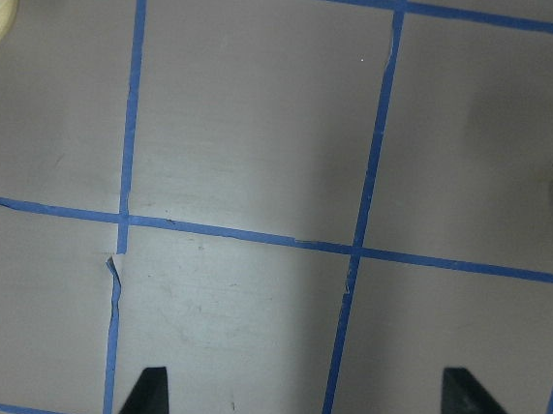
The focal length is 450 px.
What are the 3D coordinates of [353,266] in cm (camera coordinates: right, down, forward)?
(8.0, 6.2, 46.4)

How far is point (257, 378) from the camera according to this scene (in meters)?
0.484

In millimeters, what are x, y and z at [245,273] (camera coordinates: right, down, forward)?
(-32, 69, 465)

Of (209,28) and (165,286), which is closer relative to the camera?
(209,28)

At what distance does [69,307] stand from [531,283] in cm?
48.5

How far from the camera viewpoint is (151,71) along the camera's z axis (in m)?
0.434

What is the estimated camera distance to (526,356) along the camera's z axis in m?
0.479

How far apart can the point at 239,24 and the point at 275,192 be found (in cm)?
16.4

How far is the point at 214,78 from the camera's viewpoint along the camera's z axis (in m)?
0.435

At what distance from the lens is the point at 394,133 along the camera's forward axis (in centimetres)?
44.3

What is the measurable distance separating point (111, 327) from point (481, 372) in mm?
400

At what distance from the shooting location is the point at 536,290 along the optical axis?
0.468 metres

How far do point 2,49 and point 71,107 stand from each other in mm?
84

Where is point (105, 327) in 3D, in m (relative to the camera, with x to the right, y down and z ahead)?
(-0.184, 0.129, 0.476)

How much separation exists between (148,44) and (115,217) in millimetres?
173

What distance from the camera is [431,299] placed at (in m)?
0.470

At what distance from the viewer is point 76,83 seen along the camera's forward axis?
43.6cm

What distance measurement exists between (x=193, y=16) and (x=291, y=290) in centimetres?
28.6

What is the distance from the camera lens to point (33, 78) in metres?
0.436

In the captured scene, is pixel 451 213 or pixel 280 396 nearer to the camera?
pixel 451 213

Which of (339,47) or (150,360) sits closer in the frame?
(339,47)

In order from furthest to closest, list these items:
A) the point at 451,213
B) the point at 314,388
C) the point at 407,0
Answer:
the point at 314,388 > the point at 451,213 > the point at 407,0

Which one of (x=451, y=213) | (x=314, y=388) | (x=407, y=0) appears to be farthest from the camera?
(x=314, y=388)
